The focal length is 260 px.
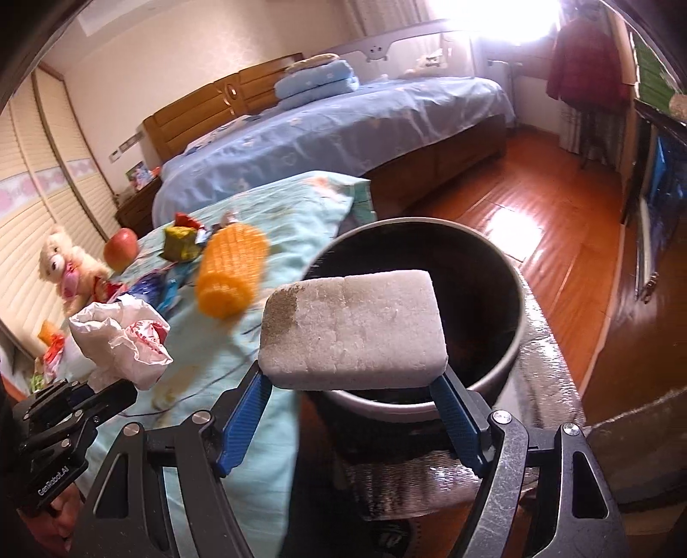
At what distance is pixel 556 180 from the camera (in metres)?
1.038

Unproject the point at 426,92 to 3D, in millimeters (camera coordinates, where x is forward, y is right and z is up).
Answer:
(792, 308, 803)

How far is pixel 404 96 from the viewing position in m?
0.744

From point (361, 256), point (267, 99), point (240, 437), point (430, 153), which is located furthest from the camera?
point (267, 99)

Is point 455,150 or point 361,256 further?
point 455,150

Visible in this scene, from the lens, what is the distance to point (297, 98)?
1.370 meters

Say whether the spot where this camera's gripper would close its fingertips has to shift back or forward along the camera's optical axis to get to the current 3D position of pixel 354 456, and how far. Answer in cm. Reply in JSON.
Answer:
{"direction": "forward", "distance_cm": 2.8}

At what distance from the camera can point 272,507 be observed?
0.114m

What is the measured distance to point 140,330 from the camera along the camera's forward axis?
116mm

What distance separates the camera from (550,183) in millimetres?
1030

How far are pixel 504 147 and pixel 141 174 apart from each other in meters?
2.769

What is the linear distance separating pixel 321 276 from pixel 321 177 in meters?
0.200

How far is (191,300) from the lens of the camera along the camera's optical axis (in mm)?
244

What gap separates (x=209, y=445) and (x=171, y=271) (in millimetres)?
303

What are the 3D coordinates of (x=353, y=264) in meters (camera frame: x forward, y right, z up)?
(0.283, 0.005, 0.033)

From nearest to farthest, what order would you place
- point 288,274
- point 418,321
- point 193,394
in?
point 418,321 → point 193,394 → point 288,274

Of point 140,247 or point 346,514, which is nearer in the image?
point 346,514

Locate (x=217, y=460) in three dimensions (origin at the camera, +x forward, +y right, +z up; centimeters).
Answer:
(5.9, -3.8, -4.8)

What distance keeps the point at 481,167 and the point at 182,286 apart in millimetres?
1529

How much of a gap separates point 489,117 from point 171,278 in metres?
1.505

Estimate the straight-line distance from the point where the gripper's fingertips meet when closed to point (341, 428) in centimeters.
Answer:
6.9

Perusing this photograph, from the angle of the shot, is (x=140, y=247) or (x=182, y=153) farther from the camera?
(x=182, y=153)

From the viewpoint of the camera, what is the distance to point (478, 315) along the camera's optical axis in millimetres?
252

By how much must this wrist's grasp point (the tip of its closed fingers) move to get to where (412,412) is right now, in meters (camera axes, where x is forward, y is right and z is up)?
(0.013, 0.037, -0.033)

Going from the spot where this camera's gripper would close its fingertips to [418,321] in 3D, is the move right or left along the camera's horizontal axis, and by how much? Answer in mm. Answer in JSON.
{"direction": "right", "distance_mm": 27}

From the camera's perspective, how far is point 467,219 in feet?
3.160

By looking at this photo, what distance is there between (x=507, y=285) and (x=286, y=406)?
20.0 centimetres
